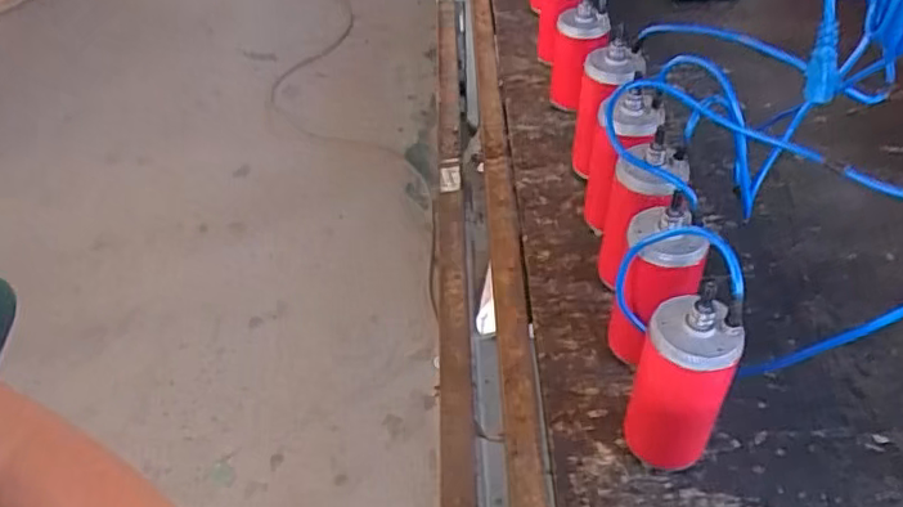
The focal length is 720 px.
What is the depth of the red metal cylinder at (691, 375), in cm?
63.5
